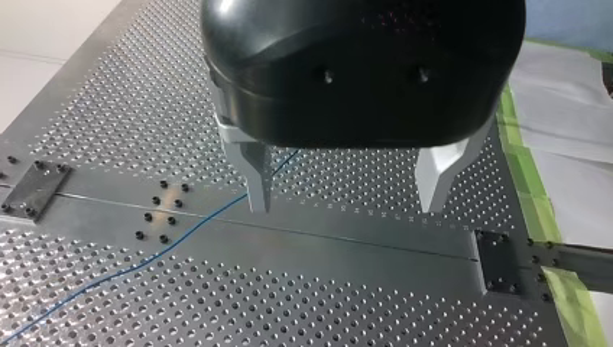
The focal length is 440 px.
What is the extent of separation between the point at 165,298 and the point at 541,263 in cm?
49.7

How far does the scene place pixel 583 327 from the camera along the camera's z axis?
548 millimetres

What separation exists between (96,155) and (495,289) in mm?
581

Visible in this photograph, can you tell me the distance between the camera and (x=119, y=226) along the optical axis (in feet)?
1.845

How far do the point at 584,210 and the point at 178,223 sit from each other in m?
0.619

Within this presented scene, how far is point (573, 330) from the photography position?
54.5 centimetres

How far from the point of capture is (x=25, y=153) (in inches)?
24.52

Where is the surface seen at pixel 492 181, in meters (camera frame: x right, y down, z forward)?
(0.292, -0.009, 0.713)

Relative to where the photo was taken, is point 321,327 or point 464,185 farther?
point 464,185

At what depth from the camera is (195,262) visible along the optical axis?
542mm

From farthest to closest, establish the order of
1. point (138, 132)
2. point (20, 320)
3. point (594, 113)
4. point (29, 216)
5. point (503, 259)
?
point (594, 113) → point (138, 132) → point (503, 259) → point (29, 216) → point (20, 320)

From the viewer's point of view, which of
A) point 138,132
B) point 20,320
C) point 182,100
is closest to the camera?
point 20,320

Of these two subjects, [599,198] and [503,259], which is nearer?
[503,259]

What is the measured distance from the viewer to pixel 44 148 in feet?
2.087

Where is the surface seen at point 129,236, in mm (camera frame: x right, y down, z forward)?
(-229, 62, 554)

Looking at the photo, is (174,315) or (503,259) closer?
(174,315)

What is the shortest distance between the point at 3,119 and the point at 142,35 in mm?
1106

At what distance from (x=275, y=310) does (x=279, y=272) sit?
0.051 metres

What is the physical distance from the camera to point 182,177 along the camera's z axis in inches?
24.96

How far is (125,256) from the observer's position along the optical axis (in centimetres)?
53.4

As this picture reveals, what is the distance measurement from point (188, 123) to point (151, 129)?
0.058 metres

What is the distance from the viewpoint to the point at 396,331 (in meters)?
0.514

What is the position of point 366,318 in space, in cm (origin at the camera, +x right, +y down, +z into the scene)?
(6.5, 15.6, 52.0)
